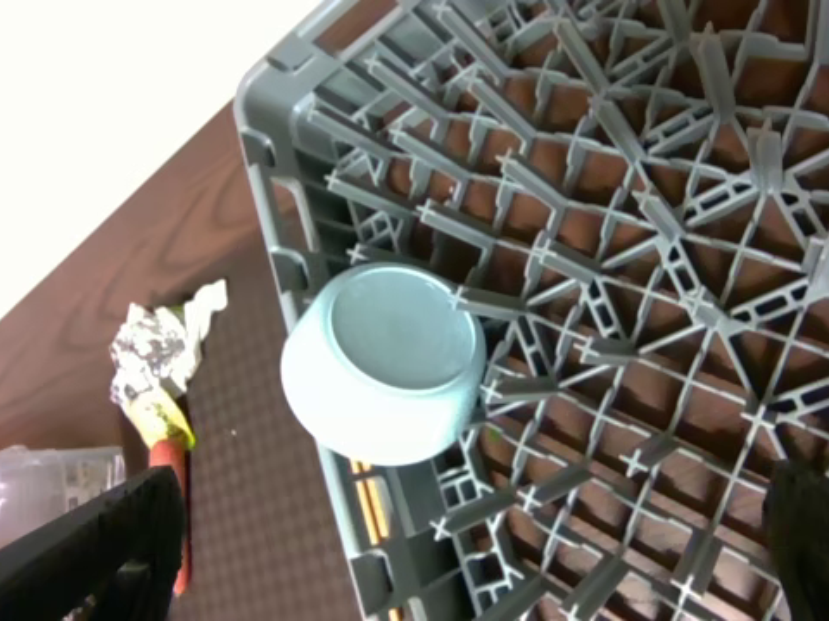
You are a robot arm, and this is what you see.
Q1. Planning a pinch grasp on the white bowl located at [384, 354]: how wide is it?
(A) 0.103 metres
(B) 0.047 metres
A1. A

